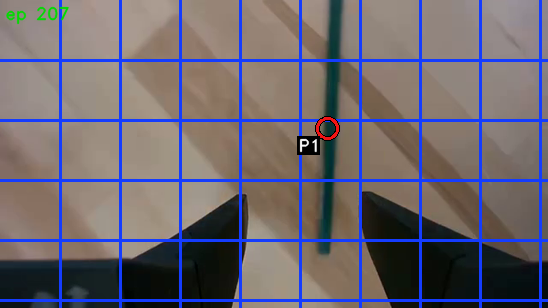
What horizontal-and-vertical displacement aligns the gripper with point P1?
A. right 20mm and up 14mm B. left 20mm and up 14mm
A.

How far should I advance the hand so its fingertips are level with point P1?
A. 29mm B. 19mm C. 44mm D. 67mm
D.

